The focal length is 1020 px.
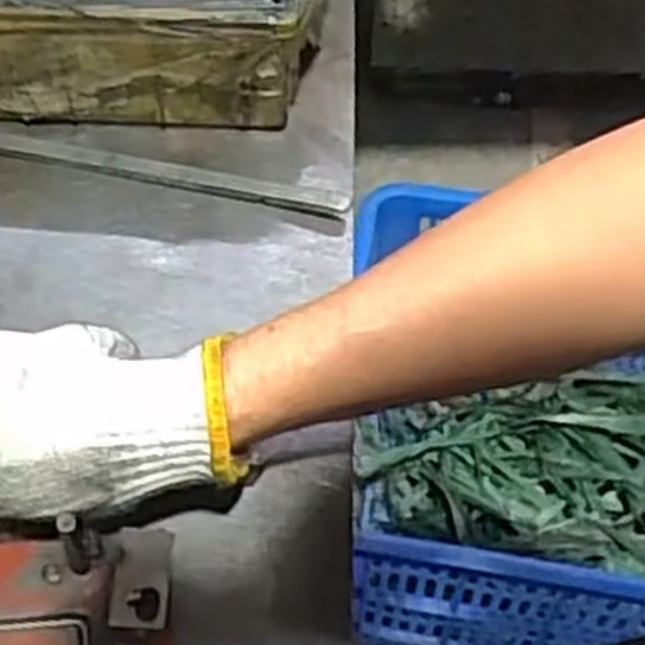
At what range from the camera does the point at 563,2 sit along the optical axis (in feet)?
5.17

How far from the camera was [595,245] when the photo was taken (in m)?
0.36

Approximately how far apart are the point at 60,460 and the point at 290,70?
0.794 ft

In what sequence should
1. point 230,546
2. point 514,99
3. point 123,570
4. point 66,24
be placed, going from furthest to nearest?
1. point 514,99
2. point 66,24
3. point 230,546
4. point 123,570

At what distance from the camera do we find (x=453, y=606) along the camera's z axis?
910mm

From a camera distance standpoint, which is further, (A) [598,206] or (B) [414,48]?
(B) [414,48]

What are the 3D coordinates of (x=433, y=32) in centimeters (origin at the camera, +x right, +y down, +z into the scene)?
(16.9, -44.2, 155.9)

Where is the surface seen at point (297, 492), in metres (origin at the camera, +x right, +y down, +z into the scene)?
(-0.010, 0.068, 0.414)

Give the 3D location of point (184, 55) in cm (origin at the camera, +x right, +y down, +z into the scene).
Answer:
(-6.6, -12.8, 48.1)

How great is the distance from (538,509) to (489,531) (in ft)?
0.18

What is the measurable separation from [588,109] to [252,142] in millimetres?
1120

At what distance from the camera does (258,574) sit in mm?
393

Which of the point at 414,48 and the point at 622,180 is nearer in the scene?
the point at 622,180

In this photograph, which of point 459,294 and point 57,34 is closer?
point 459,294

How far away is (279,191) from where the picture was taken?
495mm

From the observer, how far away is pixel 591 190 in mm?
366

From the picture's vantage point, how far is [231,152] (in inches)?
20.27

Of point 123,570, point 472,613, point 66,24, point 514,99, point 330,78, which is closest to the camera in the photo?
point 123,570

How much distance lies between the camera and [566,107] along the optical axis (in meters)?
1.53

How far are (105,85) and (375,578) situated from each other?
0.55 m

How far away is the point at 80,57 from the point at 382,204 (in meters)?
0.57

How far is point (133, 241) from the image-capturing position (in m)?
0.48

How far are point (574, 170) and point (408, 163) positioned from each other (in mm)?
1124
